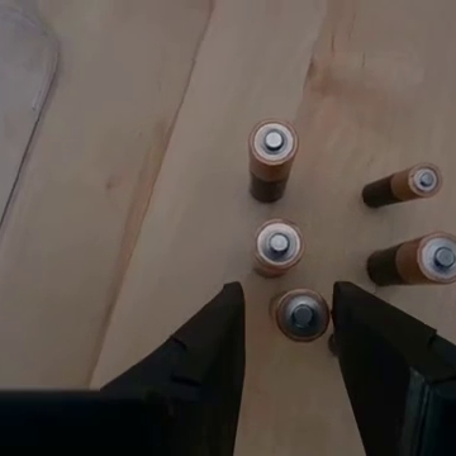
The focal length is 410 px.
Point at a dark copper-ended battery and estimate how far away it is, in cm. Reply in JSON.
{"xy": [428, 259], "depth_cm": 10.7}
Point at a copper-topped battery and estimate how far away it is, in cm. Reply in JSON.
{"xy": [414, 183], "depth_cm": 11.8}
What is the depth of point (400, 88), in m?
0.167
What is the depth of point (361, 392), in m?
0.084
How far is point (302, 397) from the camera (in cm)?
15.0
